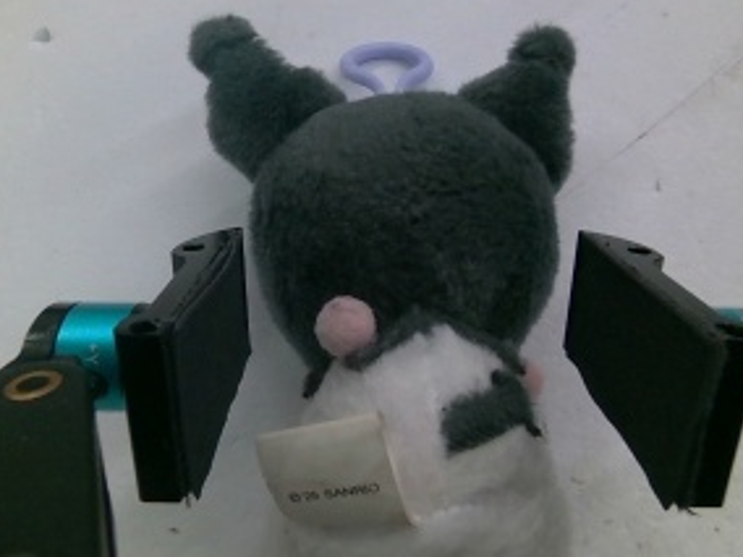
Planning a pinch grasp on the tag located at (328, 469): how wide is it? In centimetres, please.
1.7 centimetres
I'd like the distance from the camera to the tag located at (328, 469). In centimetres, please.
7.5 centimetres
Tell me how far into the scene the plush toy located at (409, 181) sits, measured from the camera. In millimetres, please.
100 millimetres
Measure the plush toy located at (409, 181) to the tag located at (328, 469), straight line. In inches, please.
2.0 inches
